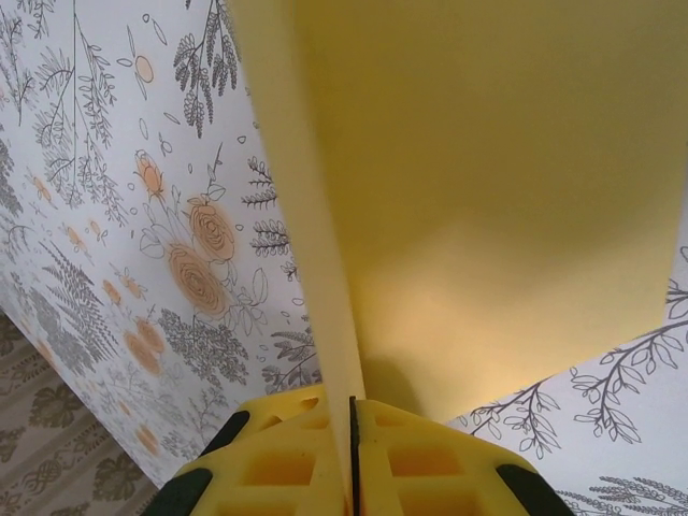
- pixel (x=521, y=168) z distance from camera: 9.2 centimetres
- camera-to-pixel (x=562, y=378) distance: 11.4 centimetres
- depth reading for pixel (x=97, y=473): 60.1 centimetres
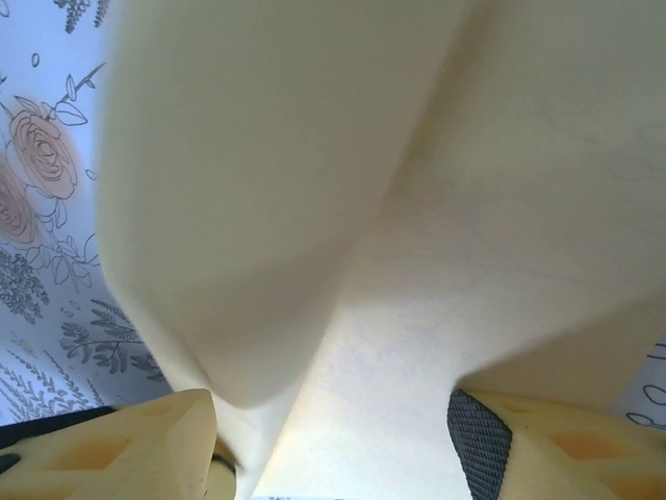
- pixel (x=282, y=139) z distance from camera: 7.9 centimetres
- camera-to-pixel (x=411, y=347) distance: 8.9 centimetres
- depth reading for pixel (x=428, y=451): 10.2 centimetres
